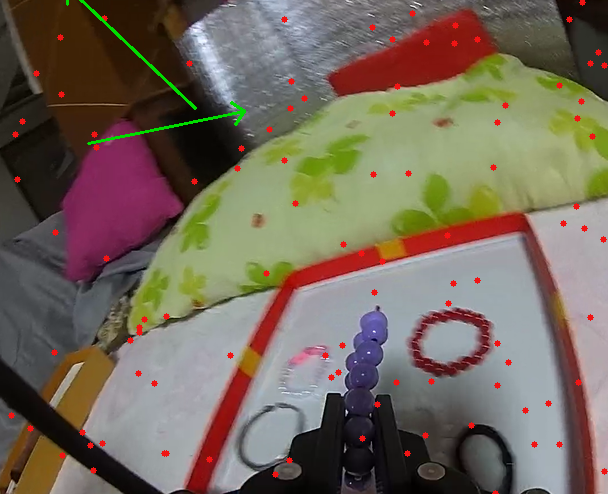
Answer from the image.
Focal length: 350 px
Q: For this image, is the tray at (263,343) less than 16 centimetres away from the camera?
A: no
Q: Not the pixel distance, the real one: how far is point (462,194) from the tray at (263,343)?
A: That's roughly 25.4 centimetres.
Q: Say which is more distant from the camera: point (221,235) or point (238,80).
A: Point (238,80) is deeper.
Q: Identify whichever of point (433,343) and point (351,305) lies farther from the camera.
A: The more distant is point (351,305).
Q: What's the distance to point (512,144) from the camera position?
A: Maybe 30.0 centimetres.
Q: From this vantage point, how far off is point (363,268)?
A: Close to 36.6 centimetres.
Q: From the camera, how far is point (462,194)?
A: Roughly 33.2 centimetres.
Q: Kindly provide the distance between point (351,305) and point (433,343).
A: I'd say 10.8 centimetres.
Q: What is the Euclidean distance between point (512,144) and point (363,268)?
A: Around 20.7 centimetres.
